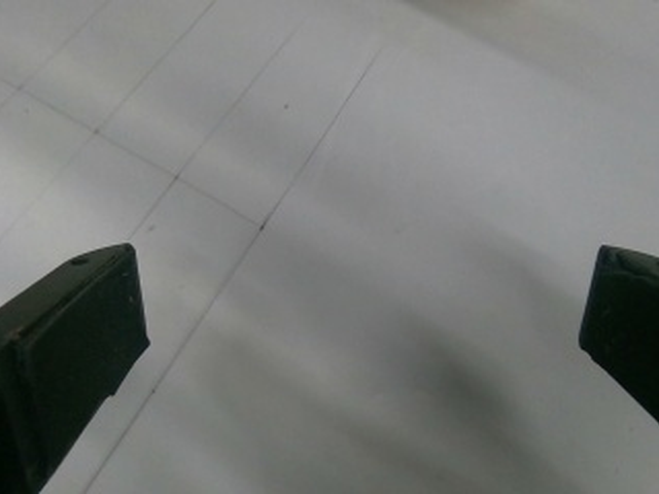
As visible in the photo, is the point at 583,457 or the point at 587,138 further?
the point at 587,138

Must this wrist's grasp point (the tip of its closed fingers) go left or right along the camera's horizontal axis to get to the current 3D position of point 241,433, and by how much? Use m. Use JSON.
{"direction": "left", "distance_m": 0.029}

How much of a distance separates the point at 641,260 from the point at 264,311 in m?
0.085

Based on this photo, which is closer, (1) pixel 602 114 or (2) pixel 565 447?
(2) pixel 565 447

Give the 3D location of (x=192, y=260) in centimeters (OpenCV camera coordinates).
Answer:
(-3.8, 0.4, 12.4)

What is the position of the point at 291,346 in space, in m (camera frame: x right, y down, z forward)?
(-0.010, 0.026, 0.117)

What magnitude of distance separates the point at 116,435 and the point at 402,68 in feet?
0.450

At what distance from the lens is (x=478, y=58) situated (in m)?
0.154

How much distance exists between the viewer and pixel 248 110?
5.56 inches

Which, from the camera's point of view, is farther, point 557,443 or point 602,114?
point 602,114

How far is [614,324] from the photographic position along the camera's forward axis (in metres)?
0.080

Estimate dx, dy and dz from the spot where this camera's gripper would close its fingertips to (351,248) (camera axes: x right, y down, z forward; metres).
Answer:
(-0.001, -0.006, 0.015)

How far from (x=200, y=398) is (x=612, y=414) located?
0.349 ft

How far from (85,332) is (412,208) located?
0.093 metres

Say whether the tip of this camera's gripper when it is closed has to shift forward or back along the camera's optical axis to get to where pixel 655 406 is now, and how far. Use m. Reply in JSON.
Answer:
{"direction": "back", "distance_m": 0.038}

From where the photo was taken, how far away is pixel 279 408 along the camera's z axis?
112mm

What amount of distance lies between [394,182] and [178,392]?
8.4cm

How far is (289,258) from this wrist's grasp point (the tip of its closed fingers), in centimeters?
2.3

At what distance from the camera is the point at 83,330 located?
0.069 meters

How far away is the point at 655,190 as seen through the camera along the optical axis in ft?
0.461

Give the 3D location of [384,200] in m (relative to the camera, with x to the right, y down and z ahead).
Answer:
(0.016, -0.014, 0.133)

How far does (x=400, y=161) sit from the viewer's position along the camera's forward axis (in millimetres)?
138

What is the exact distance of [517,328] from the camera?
123 mm

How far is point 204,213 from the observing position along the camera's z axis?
0.128 meters

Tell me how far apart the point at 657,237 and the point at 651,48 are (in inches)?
2.92
